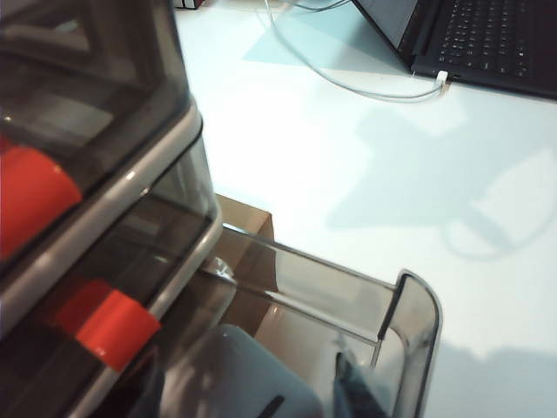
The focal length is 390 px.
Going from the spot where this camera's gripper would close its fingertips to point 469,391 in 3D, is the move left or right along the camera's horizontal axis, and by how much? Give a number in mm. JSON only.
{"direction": "right", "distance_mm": 123}

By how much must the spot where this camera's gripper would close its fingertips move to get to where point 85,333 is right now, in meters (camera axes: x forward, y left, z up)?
(0.003, 0.040, 0.007)

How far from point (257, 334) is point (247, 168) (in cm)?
16.8

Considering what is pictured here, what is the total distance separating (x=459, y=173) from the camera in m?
0.371

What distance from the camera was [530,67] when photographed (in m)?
0.455

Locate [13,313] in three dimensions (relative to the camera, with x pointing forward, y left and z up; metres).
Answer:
(0.086, 0.059, -0.022)

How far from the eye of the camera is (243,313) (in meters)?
0.237

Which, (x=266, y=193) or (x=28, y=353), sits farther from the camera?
(x=266, y=193)

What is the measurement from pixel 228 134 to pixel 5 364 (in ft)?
1.126

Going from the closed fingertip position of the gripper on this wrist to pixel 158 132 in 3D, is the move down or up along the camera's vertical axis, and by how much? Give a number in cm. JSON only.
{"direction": "up", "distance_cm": 5.9}

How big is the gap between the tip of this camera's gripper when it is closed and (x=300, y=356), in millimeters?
179

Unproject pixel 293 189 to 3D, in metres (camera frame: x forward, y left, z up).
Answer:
(0.363, -0.007, 0.019)

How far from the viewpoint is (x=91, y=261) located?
4.23 inches

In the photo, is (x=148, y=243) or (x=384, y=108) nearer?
(x=148, y=243)

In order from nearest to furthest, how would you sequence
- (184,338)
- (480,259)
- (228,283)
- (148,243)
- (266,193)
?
(148,243) < (184,338) < (228,283) < (480,259) < (266,193)

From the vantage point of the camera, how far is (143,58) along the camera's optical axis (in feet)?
0.315

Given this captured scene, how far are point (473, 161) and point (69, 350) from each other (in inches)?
14.64

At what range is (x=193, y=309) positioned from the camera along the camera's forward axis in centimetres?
17.3

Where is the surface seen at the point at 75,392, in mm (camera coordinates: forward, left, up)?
(116, 62, -53)

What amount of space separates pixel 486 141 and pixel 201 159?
356 millimetres

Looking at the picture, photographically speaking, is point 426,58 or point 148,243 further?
point 426,58

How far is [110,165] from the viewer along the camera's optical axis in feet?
0.319

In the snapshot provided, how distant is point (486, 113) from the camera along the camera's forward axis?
1.408ft

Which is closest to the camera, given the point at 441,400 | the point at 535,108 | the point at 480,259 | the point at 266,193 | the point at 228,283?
the point at 228,283

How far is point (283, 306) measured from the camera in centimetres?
28.6

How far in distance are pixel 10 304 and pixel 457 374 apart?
0.253 meters

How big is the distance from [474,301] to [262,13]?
0.514m
